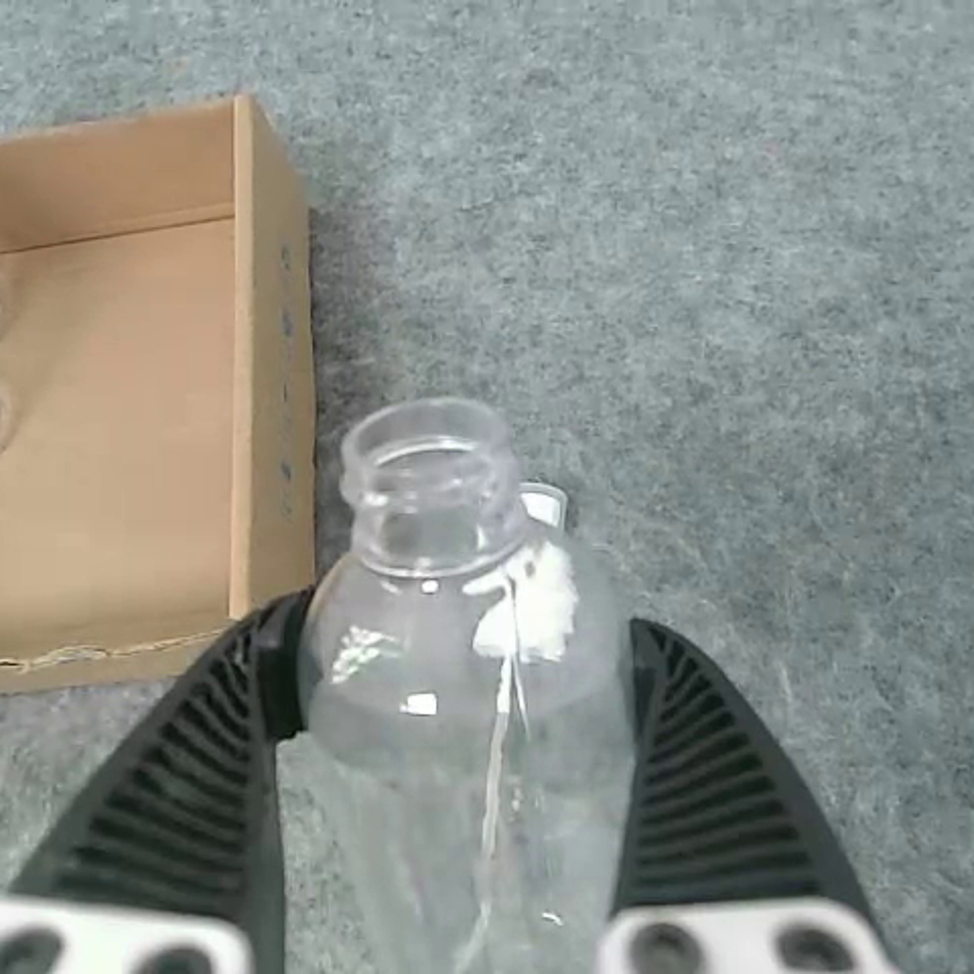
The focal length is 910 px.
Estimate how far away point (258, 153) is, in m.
0.277
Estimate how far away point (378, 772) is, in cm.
12.2
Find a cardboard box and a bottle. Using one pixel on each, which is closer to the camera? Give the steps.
Cardboard box: at (143, 508), depth ≈ 29.2 cm
Bottle: at (467, 654), depth ≈ 11.8 cm
Compare the depths: 11.8 < 29.2
Answer: bottle
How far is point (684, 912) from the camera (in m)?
0.078
